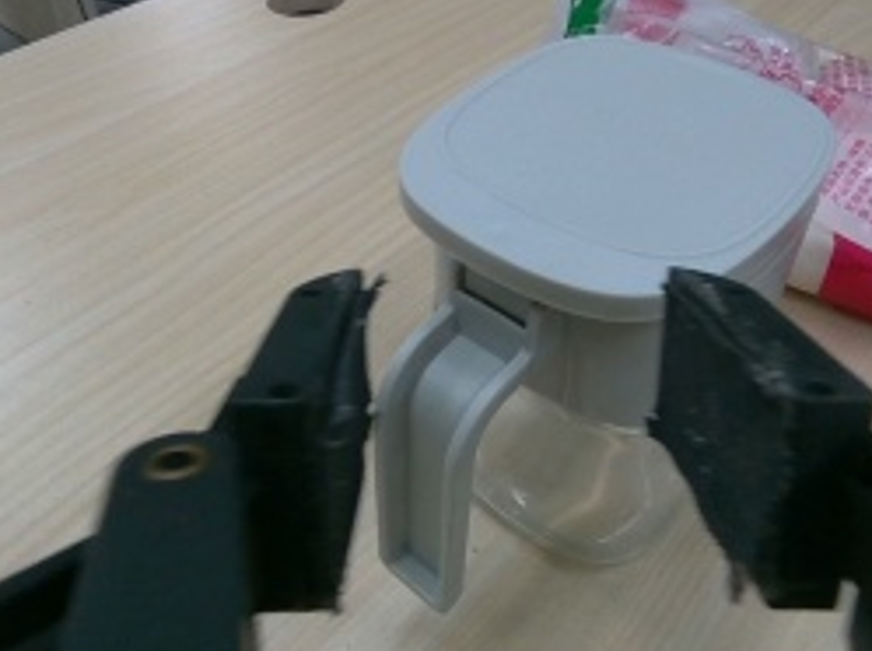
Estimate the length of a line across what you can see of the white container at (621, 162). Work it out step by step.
Physical size ≈ 13.9 cm
Edge pixels: (443, 606), (660, 48)
Size in the image = √((660 - 443)² + (606 - 48)²) = 599 px
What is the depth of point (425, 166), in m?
0.150
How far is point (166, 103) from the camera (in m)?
0.389
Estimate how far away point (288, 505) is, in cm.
7.6
